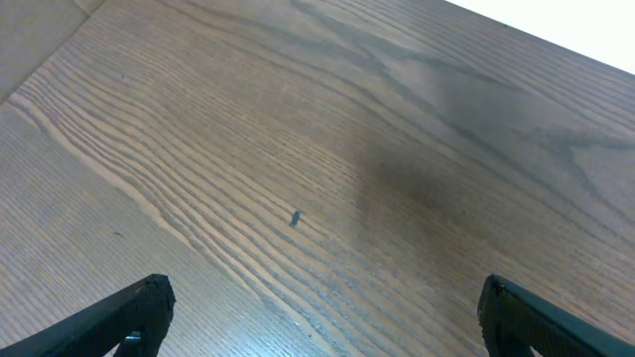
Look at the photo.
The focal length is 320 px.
The 3D distance between the surface at (558, 90) and the surface at (130, 238) comes to 426 mm.
Of the surface at (330, 99) and the surface at (90, 34), the shallower in depth is the surface at (330, 99).
Along the camera's viewing axis, the surface at (516, 18) is 326 mm out.
From the surface at (330, 99) to the surface at (195, 159) it is 146 mm.
From the surface at (516, 18) to the surface at (90, 34) it is 481 mm.
The z-distance from the camera to the surface at (195, 159) is 317 mm.
The camera depth at the surface at (512, 90) is 308 mm.
The camera is separated from the surface at (558, 90) by 302 mm.
